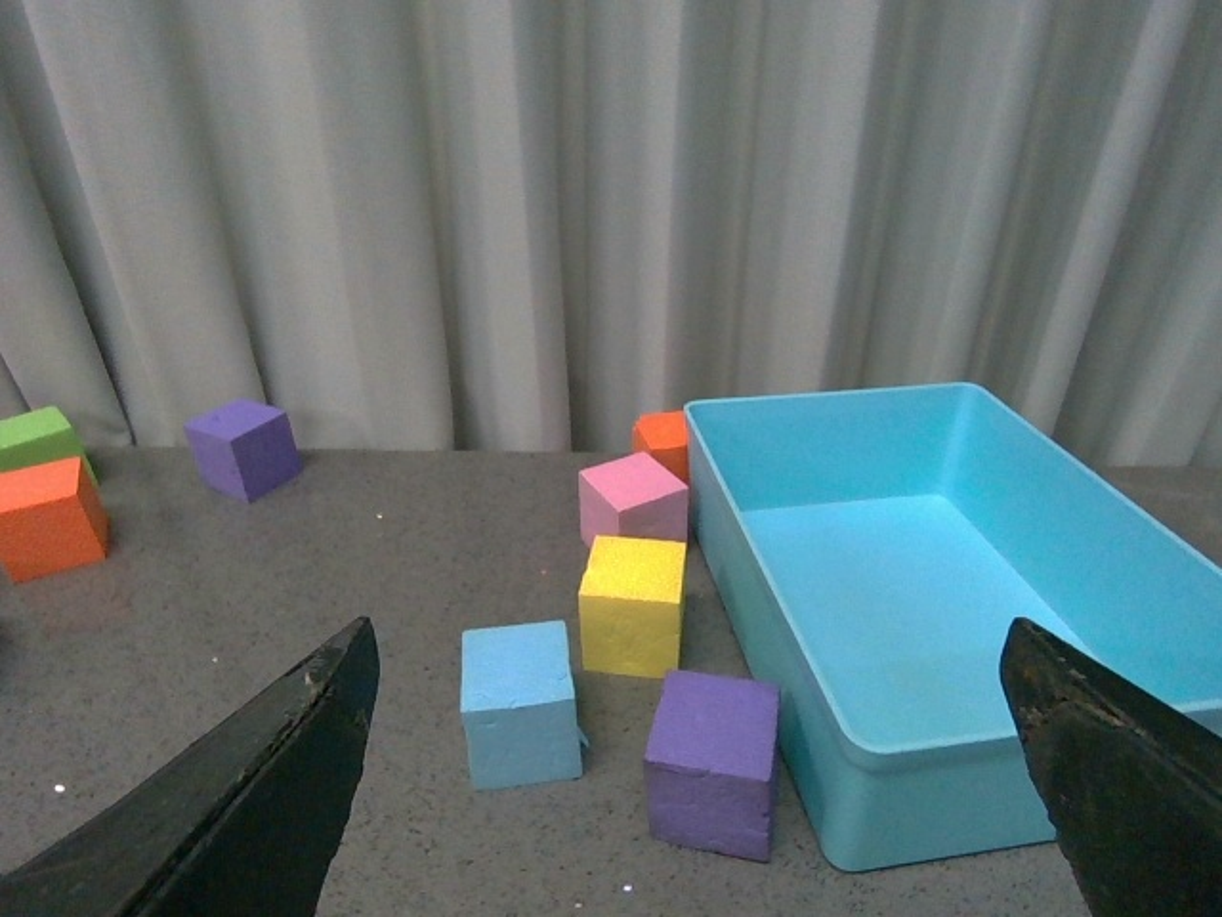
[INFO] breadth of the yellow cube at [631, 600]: 2.3 inches
